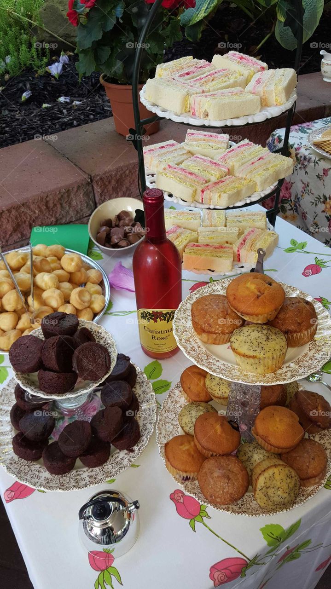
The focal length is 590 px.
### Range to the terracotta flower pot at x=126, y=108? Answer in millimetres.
1639

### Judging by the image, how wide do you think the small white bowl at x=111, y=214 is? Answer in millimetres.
130

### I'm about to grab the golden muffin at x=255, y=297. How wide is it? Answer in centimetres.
8.1

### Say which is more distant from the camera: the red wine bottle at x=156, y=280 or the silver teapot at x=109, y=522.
red wine bottle

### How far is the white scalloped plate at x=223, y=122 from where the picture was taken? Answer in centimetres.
106.3

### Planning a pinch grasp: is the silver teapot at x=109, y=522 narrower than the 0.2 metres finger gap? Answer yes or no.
Yes

